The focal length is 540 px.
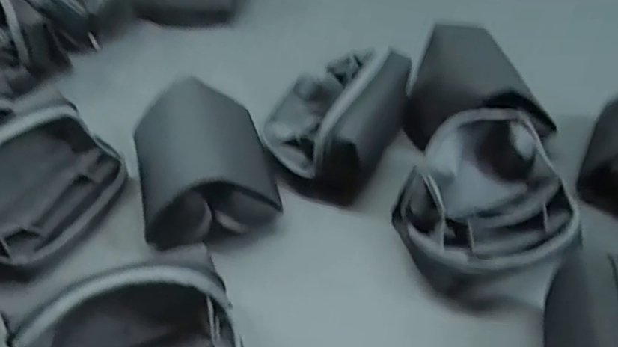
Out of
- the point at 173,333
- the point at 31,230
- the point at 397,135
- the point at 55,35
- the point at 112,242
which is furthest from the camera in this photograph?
the point at 55,35

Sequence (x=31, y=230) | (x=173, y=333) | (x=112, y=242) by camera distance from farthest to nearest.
1. (x=112, y=242)
2. (x=31, y=230)
3. (x=173, y=333)

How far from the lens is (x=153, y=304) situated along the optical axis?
0.465 m

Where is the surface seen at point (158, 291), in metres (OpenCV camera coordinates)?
(-0.131, 0.102, 0.466)

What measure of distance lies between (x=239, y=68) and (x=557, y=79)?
66.2cm

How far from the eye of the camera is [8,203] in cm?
54.5

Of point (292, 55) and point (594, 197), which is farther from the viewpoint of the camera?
point (292, 55)

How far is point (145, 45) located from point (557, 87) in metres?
0.800

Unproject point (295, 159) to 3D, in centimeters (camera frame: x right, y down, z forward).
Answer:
(-1.5, -1.6, 60.7)

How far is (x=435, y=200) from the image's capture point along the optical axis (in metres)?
0.518

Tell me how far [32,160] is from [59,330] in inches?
7.93

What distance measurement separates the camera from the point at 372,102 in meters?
0.578

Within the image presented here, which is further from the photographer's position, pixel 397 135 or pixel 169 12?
pixel 169 12

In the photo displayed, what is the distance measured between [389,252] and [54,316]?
0.337m

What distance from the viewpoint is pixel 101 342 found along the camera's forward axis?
1.518 ft

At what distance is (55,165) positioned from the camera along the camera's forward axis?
576 mm

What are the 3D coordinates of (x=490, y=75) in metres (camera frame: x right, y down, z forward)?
(0.226, -0.123, 0.669)

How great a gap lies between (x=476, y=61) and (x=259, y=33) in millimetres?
359

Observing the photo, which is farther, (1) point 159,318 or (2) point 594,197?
(2) point 594,197

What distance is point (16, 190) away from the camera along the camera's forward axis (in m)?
0.554

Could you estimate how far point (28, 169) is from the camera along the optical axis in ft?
1.863

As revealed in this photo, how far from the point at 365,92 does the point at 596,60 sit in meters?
0.690

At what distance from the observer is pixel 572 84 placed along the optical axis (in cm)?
106.3
